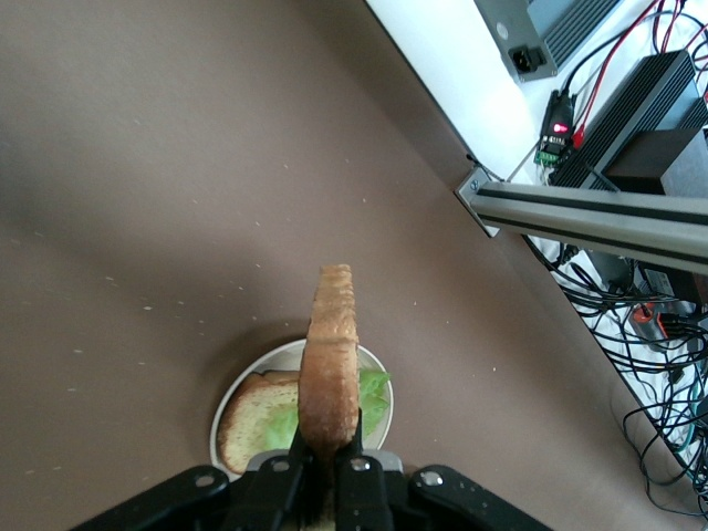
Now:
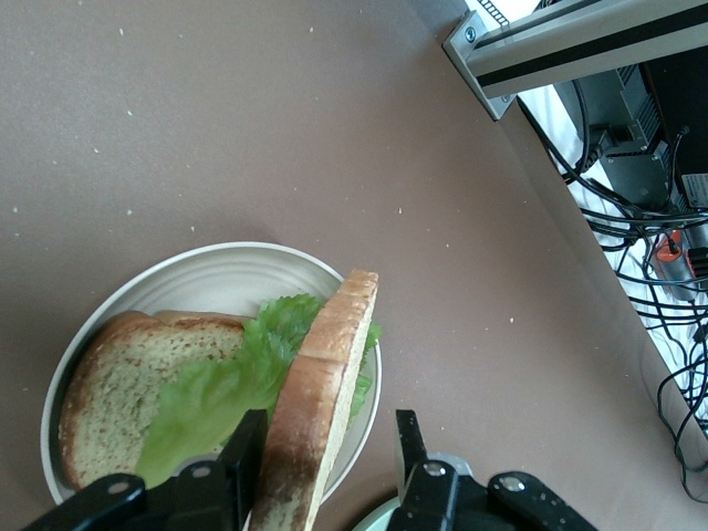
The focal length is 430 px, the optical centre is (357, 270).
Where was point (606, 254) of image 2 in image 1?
[584, 319]
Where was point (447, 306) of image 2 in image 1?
[444, 362]
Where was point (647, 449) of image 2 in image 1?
[612, 464]
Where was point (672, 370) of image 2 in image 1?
[643, 404]
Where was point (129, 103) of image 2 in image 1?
[258, 259]
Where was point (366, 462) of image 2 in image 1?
hidden
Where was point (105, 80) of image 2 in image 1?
[247, 249]
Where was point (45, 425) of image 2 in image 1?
[211, 432]
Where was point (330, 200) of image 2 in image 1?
[368, 301]
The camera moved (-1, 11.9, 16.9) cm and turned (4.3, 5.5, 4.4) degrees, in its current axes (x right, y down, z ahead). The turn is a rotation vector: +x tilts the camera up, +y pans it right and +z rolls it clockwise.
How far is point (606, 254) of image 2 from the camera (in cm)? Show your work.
Match in image 1: (584, 319)
Lens distortion: small
With the camera's turn undone = (584, 319) rotated by (-4.3, -5.5, -4.4) degrees = (540, 334)
Shift in y = 334 - 254 = 80 px
Pixels from centre = 334 - 270 = 64 px
Depth = (focal length * move down - pixels from centre * move ahead) / shift = (430 * 11.9 - 64 * 16.9) / 80 = (5117 - 1081.6) / 80 = 4035.4 / 80 = 50.4 cm
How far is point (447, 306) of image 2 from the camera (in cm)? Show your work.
Match in image 1: (444, 362)
Lens distortion: small
With the camera's turn undone = (444, 362) rotated by (-4.3, -5.5, -4.4) degrees = (411, 389)
Shift in y = 389 - 306 = 83 px
Pixels from centre = 389 - 270 = 119 px
Depth = (focal length * move down - pixels from centre * move ahead) / shift = (430 * 11.9 - 119 * 16.9) / 83 = (5117 - 2011.1) / 83 = 3105.9 / 83 = 37.4 cm
